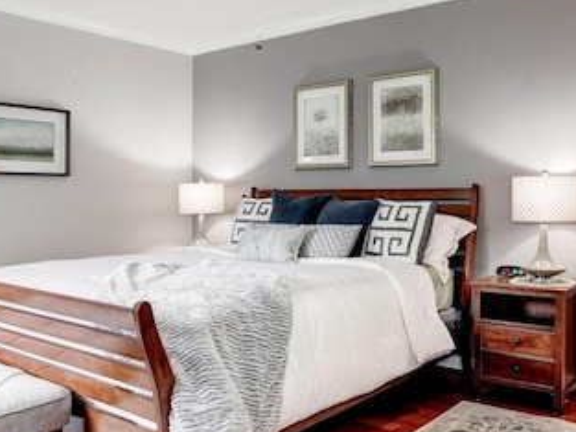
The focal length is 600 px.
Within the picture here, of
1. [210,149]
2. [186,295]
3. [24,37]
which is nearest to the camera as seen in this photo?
[186,295]

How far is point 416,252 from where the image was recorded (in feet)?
11.5

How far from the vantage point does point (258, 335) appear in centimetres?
228

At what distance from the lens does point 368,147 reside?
436cm

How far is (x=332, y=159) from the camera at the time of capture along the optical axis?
4604 mm

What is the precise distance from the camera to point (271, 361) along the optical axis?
2293 mm

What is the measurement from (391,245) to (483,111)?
1073mm

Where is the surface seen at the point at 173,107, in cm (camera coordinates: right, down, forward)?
(-100, -99, 564)

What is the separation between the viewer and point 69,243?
4.94m

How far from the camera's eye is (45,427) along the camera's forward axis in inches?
89.2

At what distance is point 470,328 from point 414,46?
1952 mm

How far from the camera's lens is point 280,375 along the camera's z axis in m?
2.32

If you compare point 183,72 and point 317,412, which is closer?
point 317,412

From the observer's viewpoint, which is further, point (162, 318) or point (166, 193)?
point (166, 193)

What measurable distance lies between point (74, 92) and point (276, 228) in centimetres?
227

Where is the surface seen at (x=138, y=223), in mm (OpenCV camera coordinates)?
(-1231, 55, 5395)

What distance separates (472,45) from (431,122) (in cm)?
57

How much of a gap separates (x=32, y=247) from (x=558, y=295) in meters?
3.71

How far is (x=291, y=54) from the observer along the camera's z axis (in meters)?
4.89

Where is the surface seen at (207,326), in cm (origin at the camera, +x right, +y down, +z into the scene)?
(-26, 37, 211)

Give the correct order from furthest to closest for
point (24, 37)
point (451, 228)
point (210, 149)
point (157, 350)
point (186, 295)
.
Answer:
1. point (210, 149)
2. point (24, 37)
3. point (451, 228)
4. point (186, 295)
5. point (157, 350)

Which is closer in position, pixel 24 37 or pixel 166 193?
pixel 24 37

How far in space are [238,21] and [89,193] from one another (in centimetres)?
182
